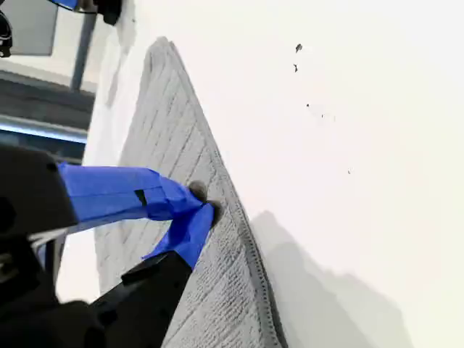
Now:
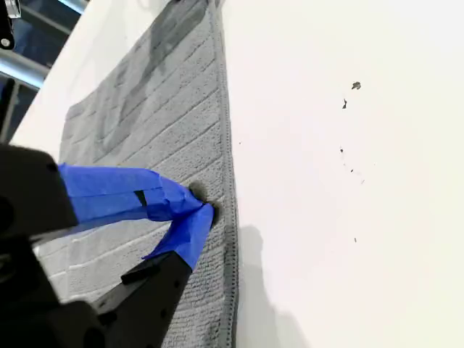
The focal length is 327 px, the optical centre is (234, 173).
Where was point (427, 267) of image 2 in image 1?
[418, 155]
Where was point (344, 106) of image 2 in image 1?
[296, 70]
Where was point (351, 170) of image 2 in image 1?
[321, 116]
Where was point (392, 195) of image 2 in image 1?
[361, 113]
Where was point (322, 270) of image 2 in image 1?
[332, 216]
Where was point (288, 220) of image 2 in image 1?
[287, 191]
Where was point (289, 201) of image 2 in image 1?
[283, 174]
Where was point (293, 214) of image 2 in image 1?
[289, 183]
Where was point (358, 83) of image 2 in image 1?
[299, 45]
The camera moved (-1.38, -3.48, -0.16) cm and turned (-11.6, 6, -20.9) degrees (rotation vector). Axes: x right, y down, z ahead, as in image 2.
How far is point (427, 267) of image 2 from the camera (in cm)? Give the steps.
Match in image 1: (418, 155)
Lens distortion: small
With the camera's turn undone = (418, 155) rotated by (11.6, -6, 20.9) degrees = (384, 150)
Disparity in y = 150 − 267 = -117 px
Pixels from centre = 150 − 173 = -23 px
Depth = (focal length × move down − pixels from centre × move ahead) / disparity = (327 × (-3.48) − (-23) × (-0.16)) / (-117) = (-1137.96 − 3.68) / (-117) = -1141.64 / (-117) = 9.8 cm
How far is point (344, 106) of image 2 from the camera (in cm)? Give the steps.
Match in image 1: (296, 70)
Lens distortion: small
With the camera's turn undone = (296, 70) rotated by (11.6, -6, 20.9) degrees = (312, 21)
Disparity in y = 21 − 106 = -85 px
Pixels from centre = 21 − 173 = -152 px
Depth = (focal length × move down − pixels from centre × move ahead) / disparity = (327 × (-3.48) − (-152) × (-0.16)) / (-85) = (-1137.96 − 24.32) / (-85) = -1162.28 / (-85) = 13.7 cm
